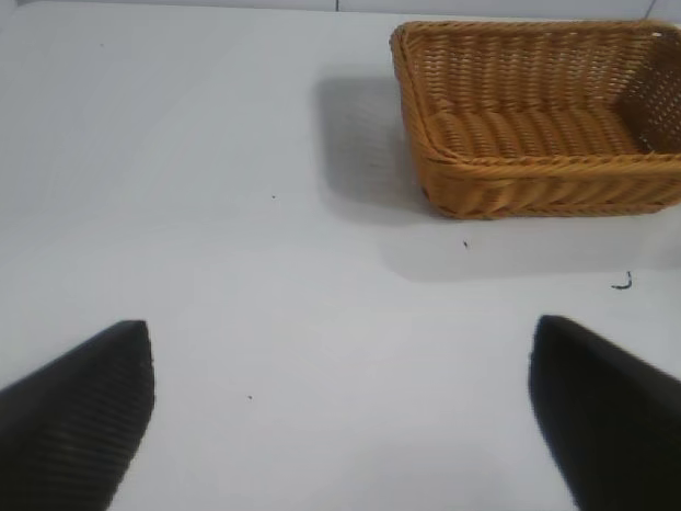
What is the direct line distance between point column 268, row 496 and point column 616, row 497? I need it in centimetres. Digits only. 28.5
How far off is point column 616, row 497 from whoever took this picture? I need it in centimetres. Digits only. 9.3
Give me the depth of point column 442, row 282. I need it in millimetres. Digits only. 440
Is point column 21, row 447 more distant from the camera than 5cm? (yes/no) yes
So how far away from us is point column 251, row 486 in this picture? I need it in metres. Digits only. 0.347
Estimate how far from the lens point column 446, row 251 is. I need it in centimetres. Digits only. 45.7
